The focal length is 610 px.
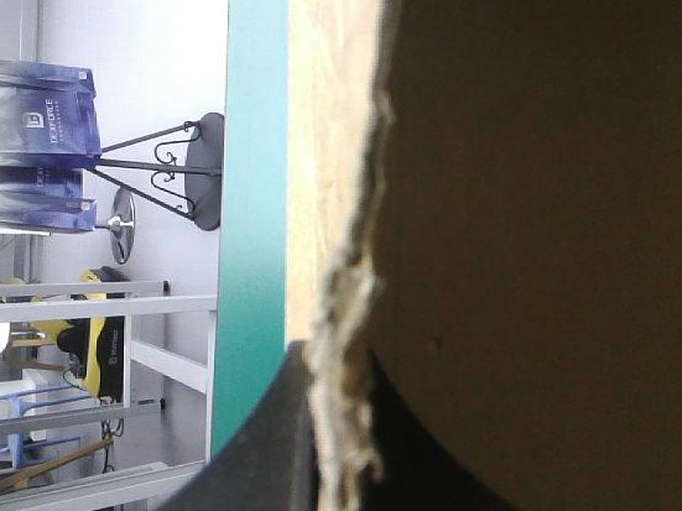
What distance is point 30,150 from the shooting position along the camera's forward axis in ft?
7.896

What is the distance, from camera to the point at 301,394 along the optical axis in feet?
0.311

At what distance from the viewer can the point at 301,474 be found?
74mm

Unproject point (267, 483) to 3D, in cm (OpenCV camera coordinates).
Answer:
(-0.8, 2.6, 7.2)

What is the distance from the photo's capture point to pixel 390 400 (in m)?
0.093

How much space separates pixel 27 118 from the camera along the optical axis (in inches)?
94.27

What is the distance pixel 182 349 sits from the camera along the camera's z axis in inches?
115.75

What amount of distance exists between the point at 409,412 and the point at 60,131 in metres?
2.684

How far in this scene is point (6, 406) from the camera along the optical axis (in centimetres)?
343.7

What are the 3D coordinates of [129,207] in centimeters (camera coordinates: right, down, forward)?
(-114.2, -26.2, 328.6)

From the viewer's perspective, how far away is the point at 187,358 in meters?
2.868

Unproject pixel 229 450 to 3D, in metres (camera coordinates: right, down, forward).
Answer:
(-0.014, 0.025, 0.080)

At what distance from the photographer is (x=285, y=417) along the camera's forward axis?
88 mm
